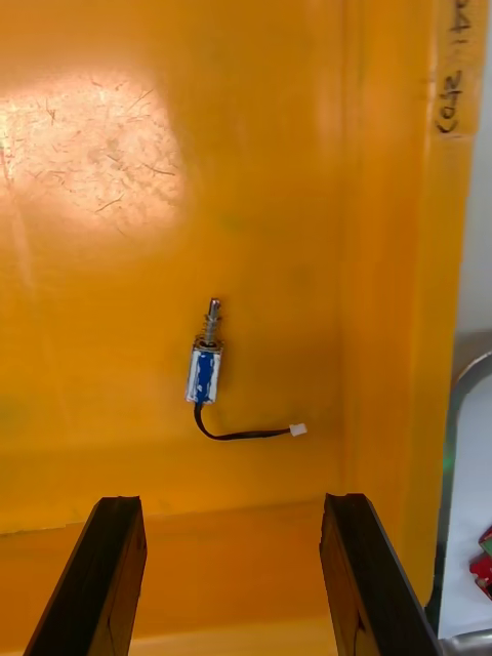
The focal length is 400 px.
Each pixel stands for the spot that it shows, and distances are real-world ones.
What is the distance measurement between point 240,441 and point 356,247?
0.122 metres

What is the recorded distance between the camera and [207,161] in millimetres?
179

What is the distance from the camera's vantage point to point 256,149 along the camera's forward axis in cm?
17.9

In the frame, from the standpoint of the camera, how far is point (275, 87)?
0.171 m

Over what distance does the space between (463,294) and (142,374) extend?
17.2 centimetres

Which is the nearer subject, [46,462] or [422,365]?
[422,365]

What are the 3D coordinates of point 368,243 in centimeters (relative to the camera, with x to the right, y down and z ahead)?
(5.7, -3.2, 17.2)

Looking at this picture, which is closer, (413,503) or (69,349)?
(413,503)

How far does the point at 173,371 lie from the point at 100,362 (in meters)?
0.037

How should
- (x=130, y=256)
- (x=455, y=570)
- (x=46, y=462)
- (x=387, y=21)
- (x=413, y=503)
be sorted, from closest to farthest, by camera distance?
1. (x=387, y=21)
2. (x=413, y=503)
3. (x=130, y=256)
4. (x=46, y=462)
5. (x=455, y=570)

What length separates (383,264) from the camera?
157 mm

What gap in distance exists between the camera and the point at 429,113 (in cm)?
11.7

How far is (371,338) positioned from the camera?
0.181m

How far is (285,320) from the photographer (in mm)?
205

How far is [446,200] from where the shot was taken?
0.125 metres

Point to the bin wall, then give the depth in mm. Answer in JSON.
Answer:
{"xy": [411, 308], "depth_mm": 138}

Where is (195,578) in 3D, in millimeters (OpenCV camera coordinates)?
(-21, 134, 206)
